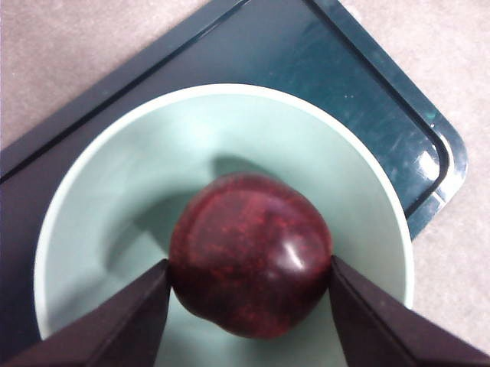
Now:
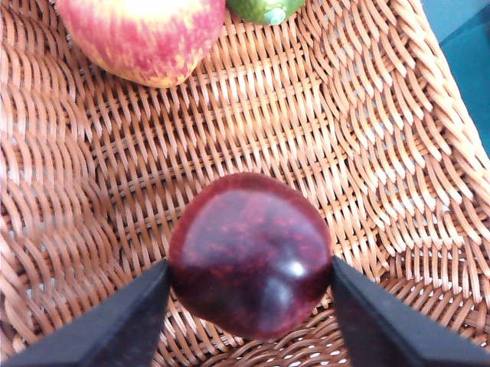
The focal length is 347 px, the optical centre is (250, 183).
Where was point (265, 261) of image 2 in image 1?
moved
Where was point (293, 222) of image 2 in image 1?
moved
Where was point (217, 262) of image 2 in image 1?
moved
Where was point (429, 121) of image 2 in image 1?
out of view
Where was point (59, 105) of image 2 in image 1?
out of view
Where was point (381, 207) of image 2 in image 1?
out of view
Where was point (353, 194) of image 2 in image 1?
out of view
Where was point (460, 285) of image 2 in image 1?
out of view
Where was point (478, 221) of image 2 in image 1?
out of view
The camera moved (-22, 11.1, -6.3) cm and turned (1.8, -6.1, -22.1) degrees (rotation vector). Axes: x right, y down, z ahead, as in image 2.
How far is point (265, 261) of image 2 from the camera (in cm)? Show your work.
Same point in image 1: it moved, so can't triangulate
Depth by eye: about 11.4 cm
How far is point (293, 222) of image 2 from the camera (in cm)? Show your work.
Same point in image 1: it moved, so can't triangulate
Depth by eye: about 12.0 cm
